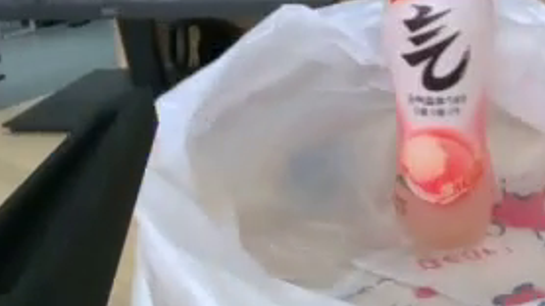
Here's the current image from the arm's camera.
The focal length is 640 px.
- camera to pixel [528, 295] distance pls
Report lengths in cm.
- 36.2 centimetres
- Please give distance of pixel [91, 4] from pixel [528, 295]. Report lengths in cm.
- 54.5 centimetres
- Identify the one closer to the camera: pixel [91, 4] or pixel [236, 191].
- Pixel [236, 191]
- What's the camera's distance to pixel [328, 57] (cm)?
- 43.1 centimetres
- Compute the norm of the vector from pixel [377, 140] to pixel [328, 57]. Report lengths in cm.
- 9.4 centimetres
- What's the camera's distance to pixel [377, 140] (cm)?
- 49.4 centimetres
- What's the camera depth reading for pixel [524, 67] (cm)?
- 41.8 centimetres
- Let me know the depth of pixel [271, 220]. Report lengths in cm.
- 45.1 centimetres
